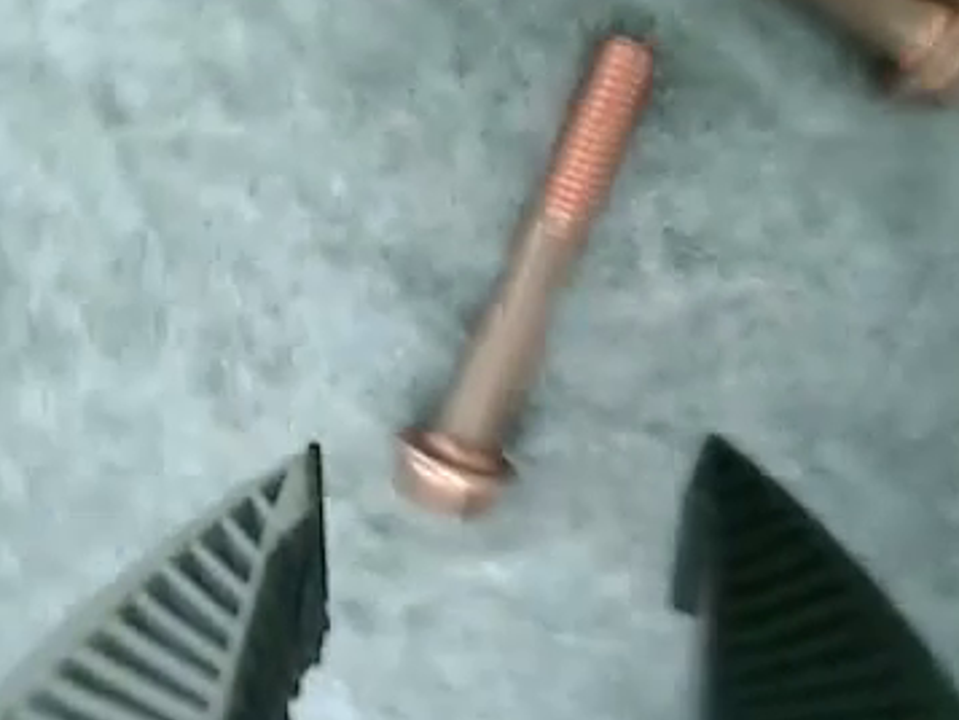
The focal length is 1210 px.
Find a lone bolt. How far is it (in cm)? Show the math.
Location: (527, 280)
Edge pixels: (431, 505), (651, 57)
Span in pixels = √((651 − 431)² + (505 − 57)²) = 499 px
True span ≈ 7.5 cm
Distance from the camera = focal length × true span ÷ span in pixels = 1210 × 7.5 ÷ 499 = 18.2 cm
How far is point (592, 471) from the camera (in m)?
0.193
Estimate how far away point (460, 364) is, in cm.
19.0
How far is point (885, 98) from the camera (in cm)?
17.4
